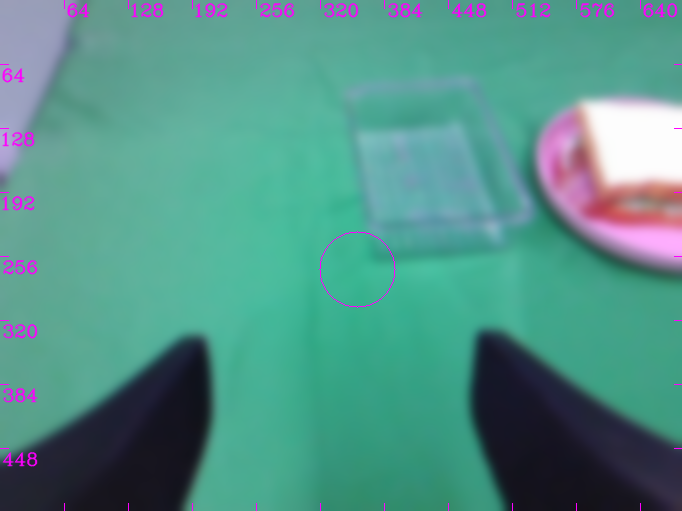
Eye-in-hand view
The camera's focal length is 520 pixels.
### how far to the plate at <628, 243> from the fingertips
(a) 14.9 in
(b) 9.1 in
a

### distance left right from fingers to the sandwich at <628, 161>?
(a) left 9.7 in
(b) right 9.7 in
b

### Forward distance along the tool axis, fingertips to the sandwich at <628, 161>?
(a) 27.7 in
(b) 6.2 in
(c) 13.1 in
c

